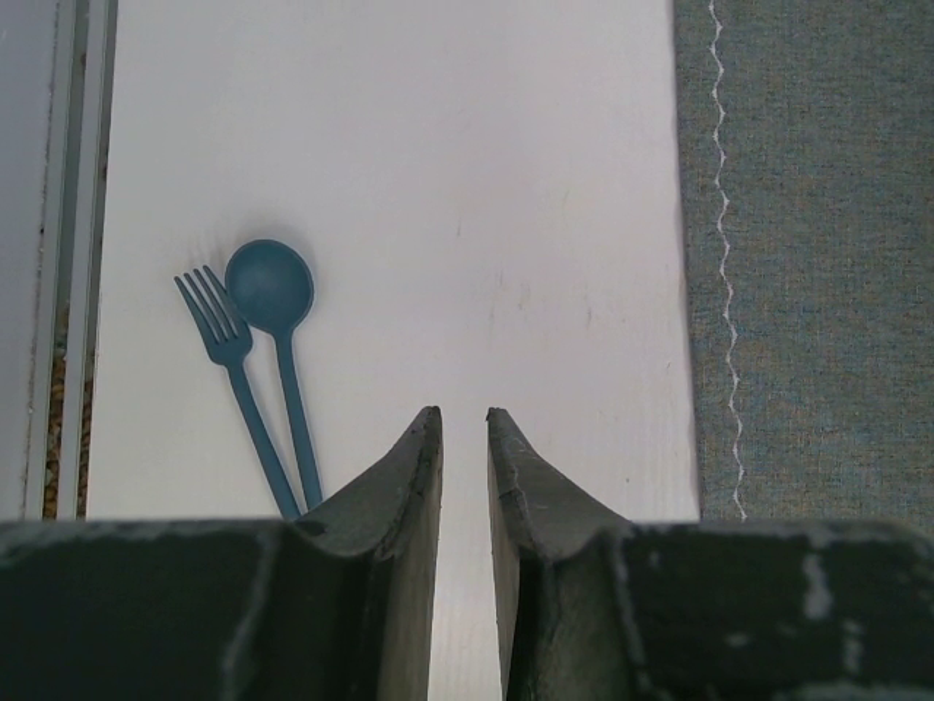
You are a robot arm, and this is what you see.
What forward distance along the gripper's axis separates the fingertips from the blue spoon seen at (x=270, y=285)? I'd say 11.7 centimeters.
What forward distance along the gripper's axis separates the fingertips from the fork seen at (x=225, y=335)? I'd say 10.7 centimeters.
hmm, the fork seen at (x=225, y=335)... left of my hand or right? Left, as far as I can tell.
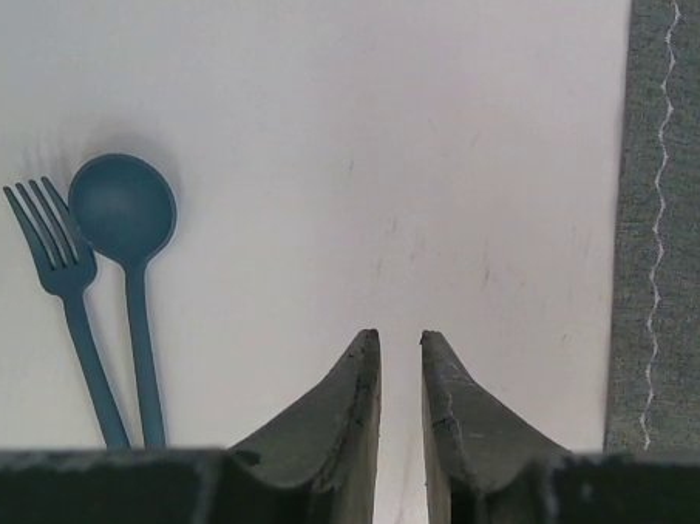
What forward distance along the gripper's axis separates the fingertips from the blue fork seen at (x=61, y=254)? I'd say 8.4 centimeters.
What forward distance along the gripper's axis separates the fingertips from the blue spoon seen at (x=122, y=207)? I'd say 9.4 centimeters.
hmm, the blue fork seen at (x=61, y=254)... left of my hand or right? Left, as far as I can tell.
